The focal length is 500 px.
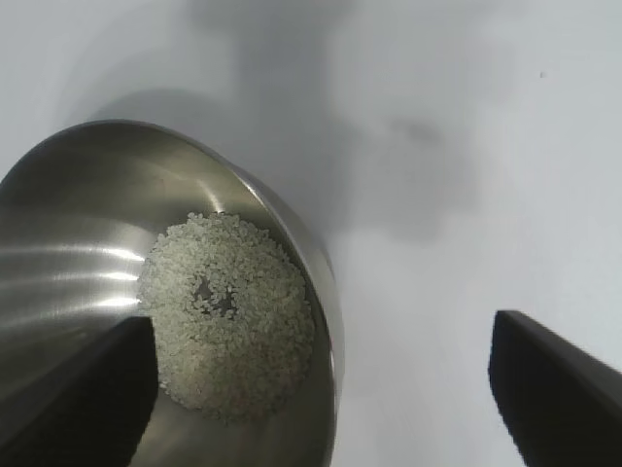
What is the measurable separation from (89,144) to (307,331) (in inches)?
5.19

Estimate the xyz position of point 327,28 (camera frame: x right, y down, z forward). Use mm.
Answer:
(7, -102, 265)

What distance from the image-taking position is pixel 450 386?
0.246 metres

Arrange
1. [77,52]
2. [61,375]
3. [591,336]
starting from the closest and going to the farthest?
[61,375], [591,336], [77,52]

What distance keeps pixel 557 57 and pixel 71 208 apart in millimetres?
238

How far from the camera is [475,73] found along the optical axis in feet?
0.792

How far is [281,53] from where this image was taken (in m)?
0.273

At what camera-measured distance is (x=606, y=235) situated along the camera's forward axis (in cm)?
22.4

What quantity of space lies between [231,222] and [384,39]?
0.124m

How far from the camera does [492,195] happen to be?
23.9cm

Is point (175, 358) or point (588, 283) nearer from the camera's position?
point (588, 283)

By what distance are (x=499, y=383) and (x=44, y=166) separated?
193mm

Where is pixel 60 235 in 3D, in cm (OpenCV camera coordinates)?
(-12.3, 0.7, 24.4)

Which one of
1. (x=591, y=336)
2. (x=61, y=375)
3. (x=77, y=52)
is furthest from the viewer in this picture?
(x=77, y=52)

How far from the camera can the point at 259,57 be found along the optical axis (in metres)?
0.277

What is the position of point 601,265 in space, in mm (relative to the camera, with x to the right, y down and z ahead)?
(128, 19, 225)

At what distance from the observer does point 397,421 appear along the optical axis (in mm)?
254

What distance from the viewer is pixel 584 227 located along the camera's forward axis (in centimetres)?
22.7

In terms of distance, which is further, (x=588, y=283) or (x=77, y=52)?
(x=77, y=52)

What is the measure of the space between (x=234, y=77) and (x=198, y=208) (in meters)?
0.077

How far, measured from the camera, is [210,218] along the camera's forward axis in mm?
271

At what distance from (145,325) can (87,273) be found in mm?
167

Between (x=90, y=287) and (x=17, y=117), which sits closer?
(x=90, y=287)
